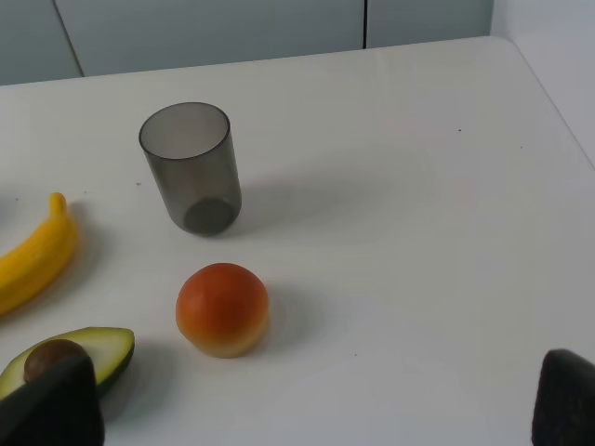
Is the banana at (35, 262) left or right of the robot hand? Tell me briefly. My answer: left.
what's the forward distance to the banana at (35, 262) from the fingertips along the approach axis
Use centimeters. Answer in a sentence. That'd be 29.9 cm.
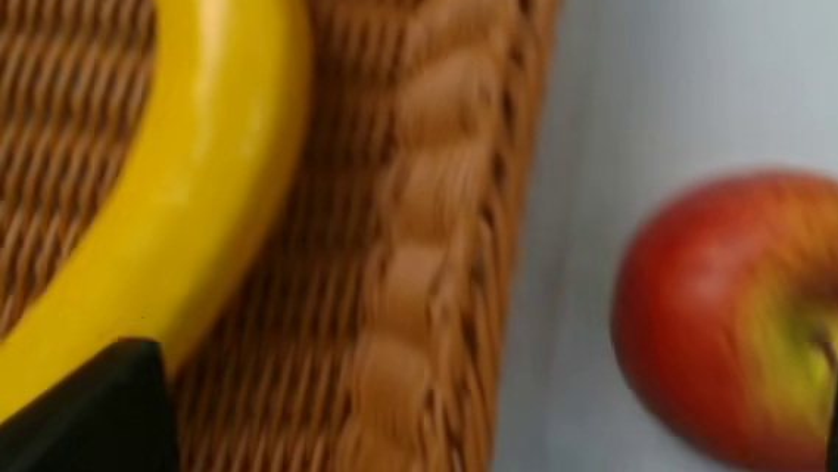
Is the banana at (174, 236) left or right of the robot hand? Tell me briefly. My answer: left.
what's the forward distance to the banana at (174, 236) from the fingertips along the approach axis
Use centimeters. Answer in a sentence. That'd be 8.5 cm.
